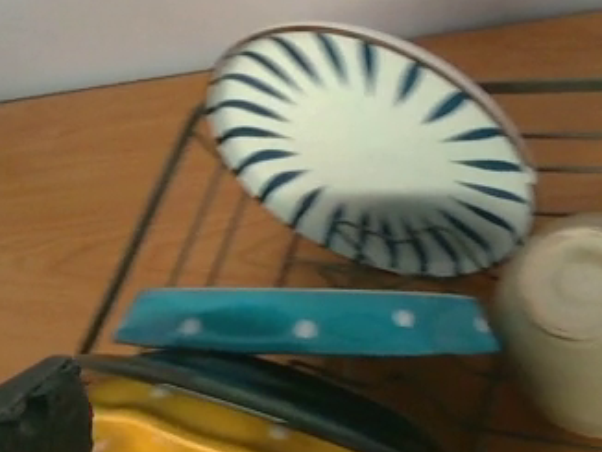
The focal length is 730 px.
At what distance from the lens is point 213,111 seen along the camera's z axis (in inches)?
17.28

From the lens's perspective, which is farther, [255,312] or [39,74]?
[39,74]

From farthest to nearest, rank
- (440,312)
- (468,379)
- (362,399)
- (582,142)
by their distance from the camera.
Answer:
(582,142)
(468,379)
(440,312)
(362,399)

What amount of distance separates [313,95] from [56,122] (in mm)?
456

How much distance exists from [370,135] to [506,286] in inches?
4.38

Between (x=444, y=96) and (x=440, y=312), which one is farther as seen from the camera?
(x=444, y=96)

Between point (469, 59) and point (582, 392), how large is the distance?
0.297m

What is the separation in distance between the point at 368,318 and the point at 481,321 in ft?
0.227

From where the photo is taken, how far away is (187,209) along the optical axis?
61.4 cm

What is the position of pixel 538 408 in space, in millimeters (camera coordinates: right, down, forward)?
(127, 97, 388)

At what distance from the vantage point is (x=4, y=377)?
0.614 metres

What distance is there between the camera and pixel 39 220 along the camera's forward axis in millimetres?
698

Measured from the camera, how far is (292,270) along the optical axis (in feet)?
1.741

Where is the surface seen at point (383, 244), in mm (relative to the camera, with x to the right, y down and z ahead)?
(54, 12, 477)

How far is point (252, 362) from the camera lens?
29.0cm

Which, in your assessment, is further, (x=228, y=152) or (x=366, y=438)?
(x=228, y=152)

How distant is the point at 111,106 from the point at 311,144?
14.63 inches

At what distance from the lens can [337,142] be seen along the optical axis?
422 mm

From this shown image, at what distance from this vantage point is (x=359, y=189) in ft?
1.469

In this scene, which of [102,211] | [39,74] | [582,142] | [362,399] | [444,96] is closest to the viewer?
[362,399]

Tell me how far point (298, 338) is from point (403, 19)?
1.243 feet

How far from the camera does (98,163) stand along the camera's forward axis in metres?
0.701

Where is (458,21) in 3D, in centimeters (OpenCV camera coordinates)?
(12.9, -16.8, 57.2)
